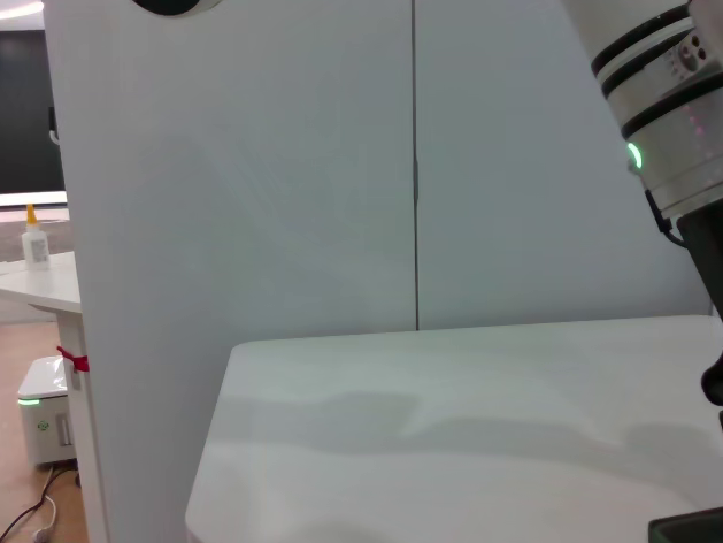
I need to know: is the spot at pixel [555, 112] over 0.5 meters from the camera? (yes/no)
Answer: Yes
Guess how far the spot at pixel [131, 63] is from the lens.
Answer: 0.723 meters
How far does the white wall panel @ [278, 168] lie from the point of view of this shot?
Answer: 0.768 meters
Check which of the spot at pixel [29, 131] and the spot at pixel [552, 227] is farther from the camera.
Answer: The spot at pixel [29, 131]
For my depth test, please say which of the spot at pixel [515, 423] and the spot at pixel [183, 158] is the farther object.
Answer: The spot at pixel [183, 158]
What's the z-distance of the spot at pixel [551, 116] from the camera?
Answer: 0.791 meters
Measure the straight-line distance from the spot at pixel [515, 423] to the spot at pixel [131, 63].
Answer: 0.517 meters
